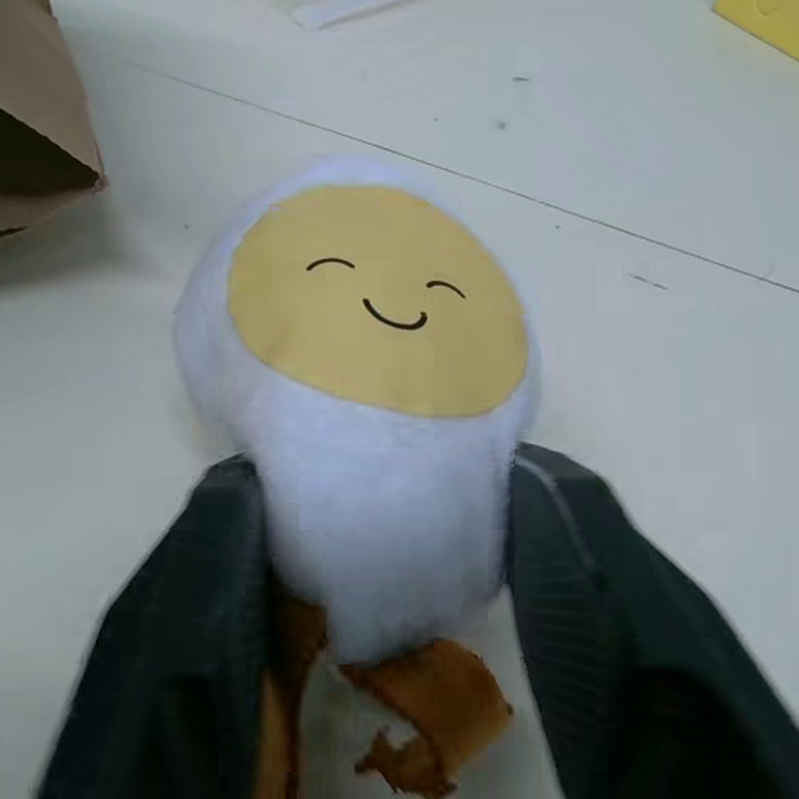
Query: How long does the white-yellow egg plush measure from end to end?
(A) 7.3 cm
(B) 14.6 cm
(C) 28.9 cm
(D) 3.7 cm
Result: A
